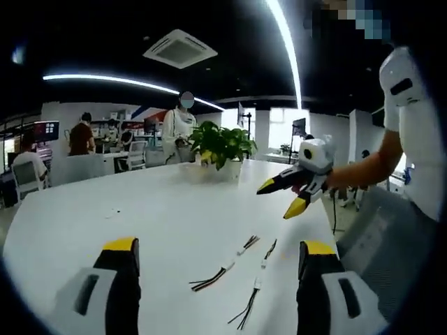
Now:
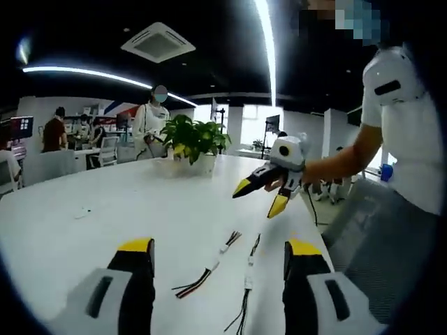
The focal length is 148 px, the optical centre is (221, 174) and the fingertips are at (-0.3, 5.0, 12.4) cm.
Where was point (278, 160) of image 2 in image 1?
[304, 163]
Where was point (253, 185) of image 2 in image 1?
[278, 184]
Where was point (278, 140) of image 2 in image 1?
[303, 143]
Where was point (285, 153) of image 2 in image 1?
[308, 156]
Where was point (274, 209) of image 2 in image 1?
[290, 210]
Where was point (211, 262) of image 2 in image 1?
[228, 262]
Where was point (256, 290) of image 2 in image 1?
[265, 291]
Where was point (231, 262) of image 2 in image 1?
[246, 263]
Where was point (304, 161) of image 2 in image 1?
[330, 165]
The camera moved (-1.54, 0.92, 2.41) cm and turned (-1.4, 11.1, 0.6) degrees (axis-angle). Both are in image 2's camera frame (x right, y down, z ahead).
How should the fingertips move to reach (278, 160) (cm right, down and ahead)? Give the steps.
Same point in image 1: (304, 163)
Lens distortion: too large to triangulate
Depth ≈ 30.8 cm
Right of the camera ≈ 12.6 cm
Down from the camera ≈ -3.1 cm
From the fingertips = (right, down, depth) - fingertips = (12.6, -3.1, 30.8) - (-0.3, 5.0, 12.4) = (12.9, -8.1, 18.4) cm
Between the fingers? no
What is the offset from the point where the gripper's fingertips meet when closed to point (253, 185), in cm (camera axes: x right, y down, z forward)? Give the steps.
Same point in image 1: (278, 184)
Lens distortion: too large to triangulate
Depth ≈ 28.4 cm
Right of the camera ≈ 6.3 cm
Down from the camera ≈ 2.2 cm
From the fingertips = (right, down, depth) - fingertips = (6.3, 2.2, 28.4) - (-0.3, 5.0, 12.4) = (6.6, -2.8, 16.0) cm
Between the fingers? no
